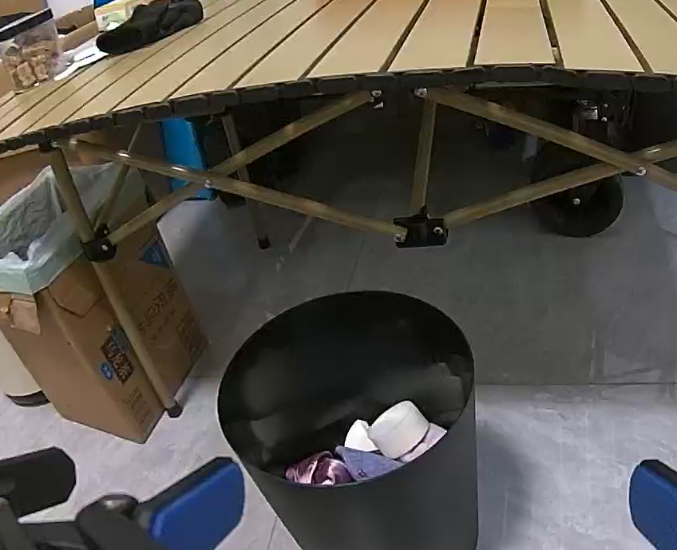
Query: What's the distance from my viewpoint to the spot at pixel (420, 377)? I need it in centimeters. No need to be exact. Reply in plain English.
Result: The distance between the lens and the spot at pixel (420, 377) is 60cm.
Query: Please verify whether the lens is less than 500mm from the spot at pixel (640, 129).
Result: nope
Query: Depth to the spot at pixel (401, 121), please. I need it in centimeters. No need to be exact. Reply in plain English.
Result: The depth of the spot at pixel (401, 121) is 152cm.
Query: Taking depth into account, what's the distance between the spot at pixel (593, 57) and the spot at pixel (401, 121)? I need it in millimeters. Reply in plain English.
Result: distance from the spot at pixel (593, 57) to the spot at pixel (401, 121) is roughly 1184mm
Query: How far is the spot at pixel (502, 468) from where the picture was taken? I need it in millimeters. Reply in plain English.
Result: The depth of the spot at pixel (502, 468) is 673mm.
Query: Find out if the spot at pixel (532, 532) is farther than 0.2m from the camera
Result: yep
